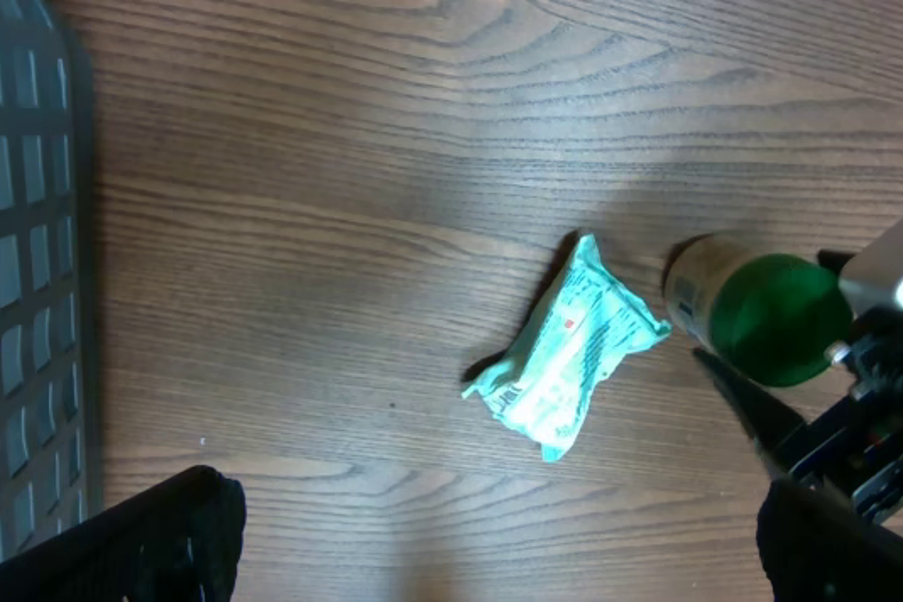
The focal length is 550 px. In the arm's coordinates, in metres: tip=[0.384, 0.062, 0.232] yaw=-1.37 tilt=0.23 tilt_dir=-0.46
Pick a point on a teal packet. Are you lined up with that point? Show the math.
Teal packet: at (592, 323)
Where the gripper would land: (439, 254)
Offset right in the picture ≈ 0.085 m
Offset up in the picture ≈ -0.036 m
Picture right, in the arm's axes = (cos(yaw), sin(yaw)) = (cos(-1.37), sin(-1.37)) = (0.199, -0.980)
Picture up, in the arm's axes = (-sin(yaw), cos(yaw)) = (0.980, 0.199)
Move = offset right · picture right + offset up · picture up = 0.085 · (0.199, -0.980) + (-0.036) · (0.980, 0.199) = (-0.018, -0.090) m
Goal = tip + move = (0.384, 0.062) + (-0.018, -0.090) = (0.366, -0.028) m
Length of the move = √((-0.018)² + (-0.090)²) = 0.092 m
Lined up (within 0.02 m)? 0.092 ≥ 0.02, so no
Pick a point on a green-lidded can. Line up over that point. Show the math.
Green-lidded can: at (755, 301)
Where the gripper would land: (439, 254)
Offset right in the picture ≈ 0.147 m
Offset up in the picture ≈ -0.010 m
Picture right, in the arm's axes = (cos(yaw), sin(yaw)) = (cos(-1.37), sin(-1.37)) = (0.199, -0.980)
Picture up, in the arm's axes = (-sin(yaw), cos(yaw)) = (0.980, 0.199)
Move = offset right · picture right + offset up · picture up = 0.147 · (0.199, -0.980) + (-0.010) · (0.980, 0.199) = (0.019, -0.146) m
Goal = tip + move = (0.384, 0.062) + (0.019, -0.146) = (0.403, -0.084) m
Length of the move = √(0.019² + (-0.146)²) = 0.147 m
Already lined up (within 0.02 m)? 0.147 ≥ 0.02, so no
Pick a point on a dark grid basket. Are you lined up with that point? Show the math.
Dark grid basket: at (29, 489)
Where the gripper would land: (439, 254)
Offset right in the picture ≈ -0.182 m
Offset up in the picture ≈ -0.084 m
Picture right, in the arm's axes = (cos(yaw), sin(yaw)) = (cos(-1.37), sin(-1.37)) = (0.199, -0.980)
Picture up, in the arm's axes = (-sin(yaw), cos(yaw)) = (0.980, 0.199)
Move = offset right · picture right + offset up · picture up = -0.182 · (0.199, -0.980) + (-0.084) · (0.980, 0.199) = (-0.119, 0.162) m
Goal = tip + move = (0.384, 0.062) + (-0.119, 0.162) = (0.265, 0.224) m
Length of the move = √((-0.119)² + 0.162²) = 0.201 m
Lined up (within 0.02 m)? 0.201 ≥ 0.02, so no
